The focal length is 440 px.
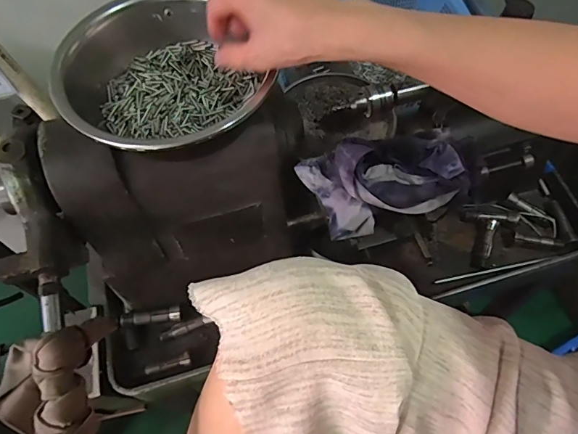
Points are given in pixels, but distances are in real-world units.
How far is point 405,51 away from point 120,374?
0.50 m

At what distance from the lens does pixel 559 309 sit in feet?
3.83

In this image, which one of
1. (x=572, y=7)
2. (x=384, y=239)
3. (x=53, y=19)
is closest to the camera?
(x=384, y=239)

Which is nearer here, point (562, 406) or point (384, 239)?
point (562, 406)

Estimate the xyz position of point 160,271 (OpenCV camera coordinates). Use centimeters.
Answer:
(-15.3, 6.5, 53.3)

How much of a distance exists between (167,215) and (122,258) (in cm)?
8.2

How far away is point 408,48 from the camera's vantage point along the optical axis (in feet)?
0.96

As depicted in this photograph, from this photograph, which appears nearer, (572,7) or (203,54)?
(203,54)

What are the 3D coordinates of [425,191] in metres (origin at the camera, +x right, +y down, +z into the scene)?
(0.131, -0.025, 0.416)

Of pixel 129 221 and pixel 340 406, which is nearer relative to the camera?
pixel 340 406

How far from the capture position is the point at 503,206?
0.66 meters

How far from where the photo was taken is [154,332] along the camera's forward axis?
59.2 cm

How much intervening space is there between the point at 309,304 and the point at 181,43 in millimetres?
292

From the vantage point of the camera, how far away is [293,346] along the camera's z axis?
306mm

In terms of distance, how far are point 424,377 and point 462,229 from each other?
0.38 m

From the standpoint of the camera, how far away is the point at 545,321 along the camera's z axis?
3.925 ft

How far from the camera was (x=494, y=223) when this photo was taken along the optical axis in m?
0.62

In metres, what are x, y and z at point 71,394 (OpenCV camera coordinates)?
(-0.172, 0.140, 0.357)

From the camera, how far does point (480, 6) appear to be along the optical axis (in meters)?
0.71

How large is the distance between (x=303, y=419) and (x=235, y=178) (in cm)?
23.7

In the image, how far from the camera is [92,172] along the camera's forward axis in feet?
1.31

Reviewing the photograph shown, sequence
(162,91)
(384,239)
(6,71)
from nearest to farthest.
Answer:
(162,91) → (384,239) → (6,71)

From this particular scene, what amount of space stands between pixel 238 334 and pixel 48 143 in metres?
0.24
